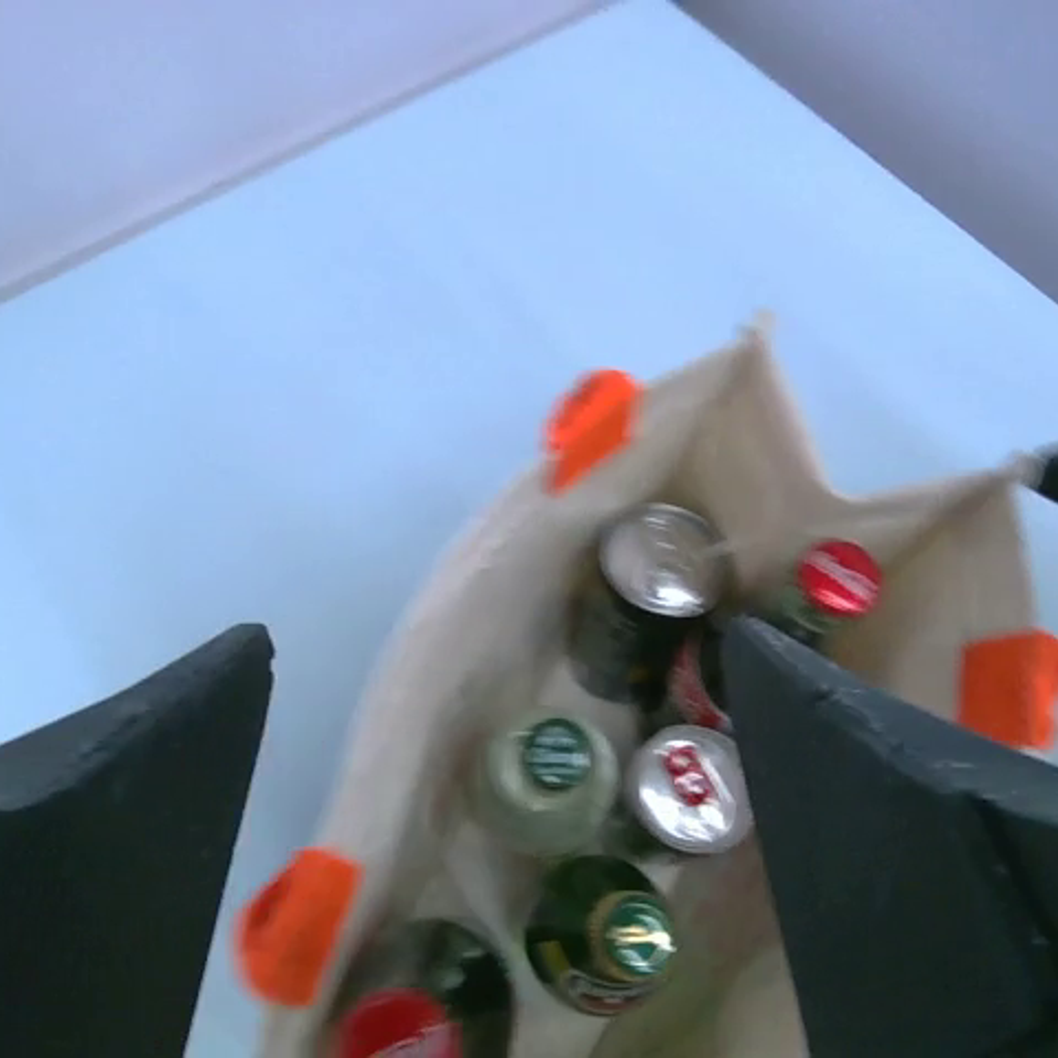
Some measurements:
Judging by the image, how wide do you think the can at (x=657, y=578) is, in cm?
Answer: I'd say 5.2 cm.
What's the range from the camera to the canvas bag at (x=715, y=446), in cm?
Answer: I'd say 35.7 cm.
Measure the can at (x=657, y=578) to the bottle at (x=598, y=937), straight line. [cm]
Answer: Around 15.2 cm, point to point.
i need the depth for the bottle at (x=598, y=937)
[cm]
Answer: Looks like 29.8 cm.
